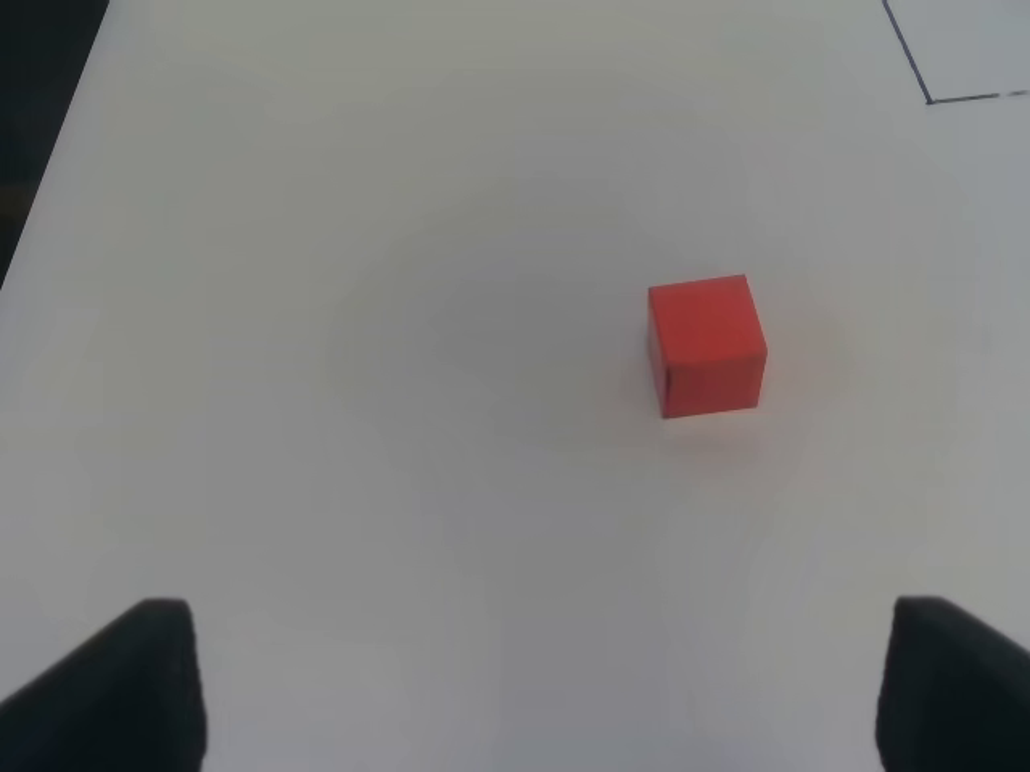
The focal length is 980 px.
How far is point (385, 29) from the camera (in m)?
0.580
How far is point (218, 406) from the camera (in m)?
0.434
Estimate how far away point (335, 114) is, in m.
0.540
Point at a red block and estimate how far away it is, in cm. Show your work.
Pixel: (705, 341)
Opposite edges: (698, 282), (716, 411)
Apparent size = sqrt((716 - 698)^2 + (411 - 282)^2) = 130 px
Physical size ≈ 5.4 cm
Distance from the camera = focal length * physical size / apparent size = 980 * 5.4 / 130 = 40.7 cm
